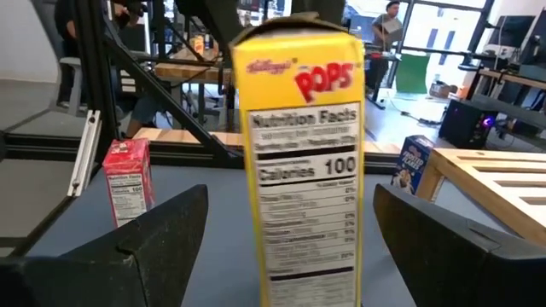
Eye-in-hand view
### If you faced the camera, which of your ears, right or left, would be nearer to the blue cereal box at (418,146)?
left

### With columns numbered from the left edge, is the column shift that would bring the blue cereal box at (418,146) to the centre negative or positive?
negative

